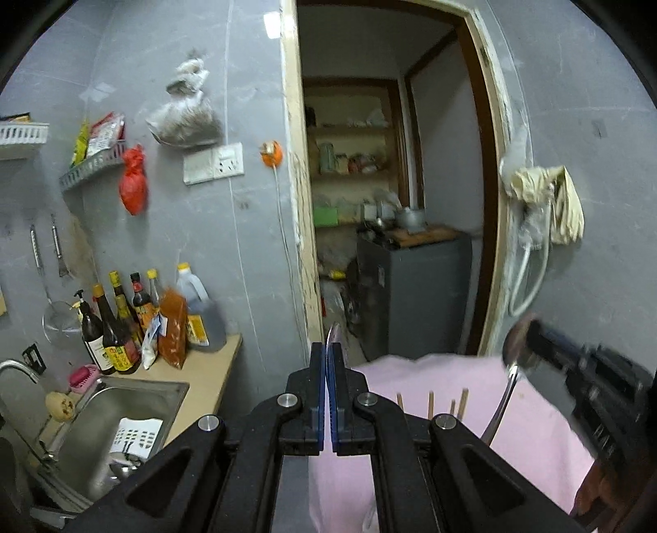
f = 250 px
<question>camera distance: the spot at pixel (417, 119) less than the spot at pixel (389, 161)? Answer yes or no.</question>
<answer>Yes</answer>
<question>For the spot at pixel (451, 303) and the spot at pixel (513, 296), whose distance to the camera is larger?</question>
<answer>The spot at pixel (451, 303)</answer>
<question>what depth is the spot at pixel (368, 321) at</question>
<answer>About 1.52 m</answer>
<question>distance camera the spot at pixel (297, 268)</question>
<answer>About 0.69 m</answer>
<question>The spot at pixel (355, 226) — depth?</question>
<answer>About 1.96 m</answer>
